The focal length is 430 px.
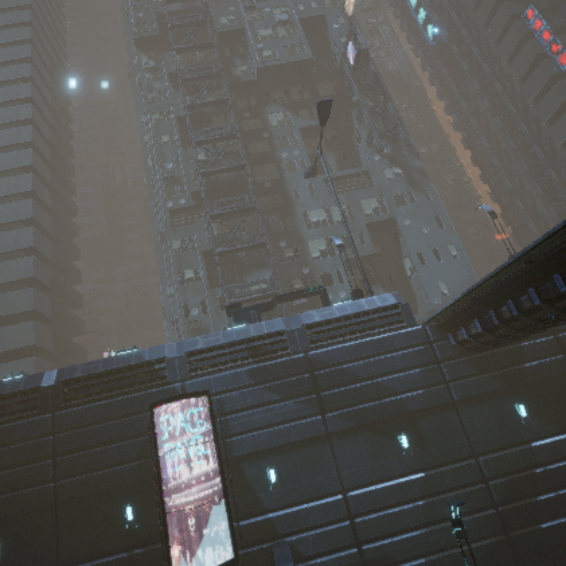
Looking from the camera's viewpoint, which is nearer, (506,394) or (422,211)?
(506,394)

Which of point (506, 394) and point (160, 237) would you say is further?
point (160, 237)

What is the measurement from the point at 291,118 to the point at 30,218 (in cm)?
2727

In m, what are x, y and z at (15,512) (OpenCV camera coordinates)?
(-11.23, 9.49, 18.39)

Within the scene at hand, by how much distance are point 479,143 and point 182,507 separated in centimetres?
5688

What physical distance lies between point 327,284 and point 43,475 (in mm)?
24917

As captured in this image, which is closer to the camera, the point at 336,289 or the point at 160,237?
the point at 336,289

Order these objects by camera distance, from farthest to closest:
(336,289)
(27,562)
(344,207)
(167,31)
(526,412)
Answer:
(167,31)
(344,207)
(336,289)
(526,412)
(27,562)

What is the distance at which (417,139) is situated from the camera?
241 feet

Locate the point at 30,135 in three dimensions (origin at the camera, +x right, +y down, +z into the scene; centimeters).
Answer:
(-2581, -1512, 4084)

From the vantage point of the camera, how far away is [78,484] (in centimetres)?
1885

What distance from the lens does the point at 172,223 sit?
130 ft

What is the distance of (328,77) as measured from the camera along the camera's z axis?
149 feet

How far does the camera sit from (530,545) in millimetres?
19289

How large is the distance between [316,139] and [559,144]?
81.8 feet

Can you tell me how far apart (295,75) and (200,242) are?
2163 centimetres

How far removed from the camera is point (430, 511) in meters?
19.4

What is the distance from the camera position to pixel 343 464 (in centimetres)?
1998

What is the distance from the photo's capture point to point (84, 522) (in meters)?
18.6

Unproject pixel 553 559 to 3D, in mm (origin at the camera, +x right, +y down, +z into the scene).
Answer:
(10744, 10943, 19363)

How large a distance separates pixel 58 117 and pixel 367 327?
48.9m

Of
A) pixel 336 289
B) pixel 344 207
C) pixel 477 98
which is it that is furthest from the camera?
pixel 477 98

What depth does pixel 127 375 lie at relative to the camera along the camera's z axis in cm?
2092
